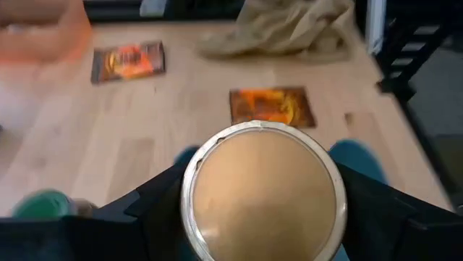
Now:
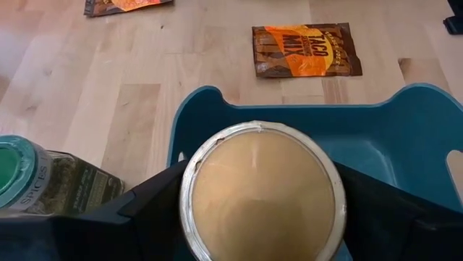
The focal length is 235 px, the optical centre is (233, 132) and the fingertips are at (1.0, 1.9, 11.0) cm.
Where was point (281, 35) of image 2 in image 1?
[252, 97]
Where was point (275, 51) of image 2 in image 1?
[248, 110]
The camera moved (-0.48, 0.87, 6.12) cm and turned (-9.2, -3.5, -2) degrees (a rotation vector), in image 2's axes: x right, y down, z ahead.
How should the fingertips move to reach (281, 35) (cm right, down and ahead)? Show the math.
Same point in image 1: (252, 97)
Lens distortion: small
Without the rotation = (252, 97) rotated by (9.2, 3.5, 2) degrees = (270, 58)
Parallax in y = 58 - 35 = 23 px
Pixels from centre = 58 - 132 = -74 px
Depth = (focal length × move down - pixels from centre × move ahead) / parallax = (235 × 0.87 - (-74) × 6.12) / 23 = (204.45 - (-452.88)) / 23 = 657.33 / 23 = 28.6 cm
Right of the camera = (x - centre x) × depth / focal length = (281 - 233) × 28.6 / 235 = 5.8 cm
Down from the camera = (y - centre y) × depth / focal length = (35 - 132) × 28.6 / 235 = -11.8 cm
Offset = (right, down, depth) - fingertips = (5.8, -11.8, 28.6) - (1.0, 1.9, 11.0) = (4.8, -13.7, 17.6) cm
Between the fingers? no
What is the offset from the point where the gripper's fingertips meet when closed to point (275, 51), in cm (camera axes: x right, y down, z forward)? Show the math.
Same point in image 1: (248, 110)
Lens distortion: small
Without the rotation = (248, 110) rotated by (9.2, 3.5, 2) degrees = (265, 72)
Parallax in y = 72 - 51 = 21 px
Pixels from centre = 72 - 132 = -60 px
Depth = (focal length × move down - pixels from centre × move ahead) / parallax = (235 × 0.87 - (-60) × 6.12) / 21 = (204.45 - (-367.2)) / 21 = 571.65 / 21 = 27.2 cm
Right of the camera = (x - centre x) × depth / focal length = (275 - 233) × 27.2 / 235 = 4.9 cm
Down from the camera = (y - centre y) × depth / focal length = (51 - 132) × 27.2 / 235 = -9.4 cm
Offset = (right, down, depth) - fingertips = (4.9, -9.4, 27.2) - (1.0, 1.9, 11.0) = (3.9, -11.3, 16.2) cm
Between the fingers? no
